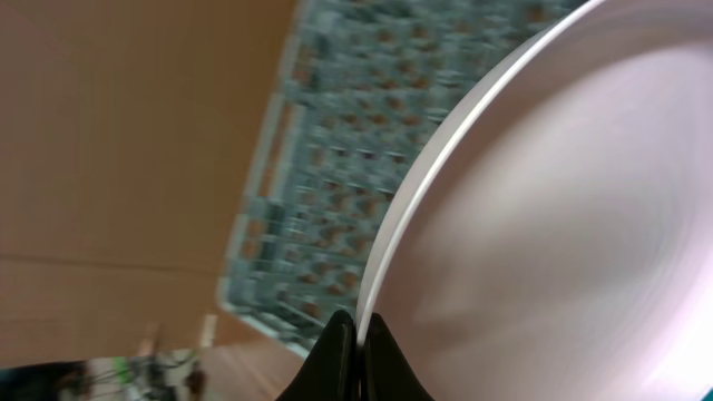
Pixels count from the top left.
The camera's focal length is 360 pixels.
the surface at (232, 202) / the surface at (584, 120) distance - 623mm
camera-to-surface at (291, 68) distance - 559mm
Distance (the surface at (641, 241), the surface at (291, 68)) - 517mm
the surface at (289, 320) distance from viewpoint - 497mm
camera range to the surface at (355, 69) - 548mm
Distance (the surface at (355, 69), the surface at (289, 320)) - 378mm
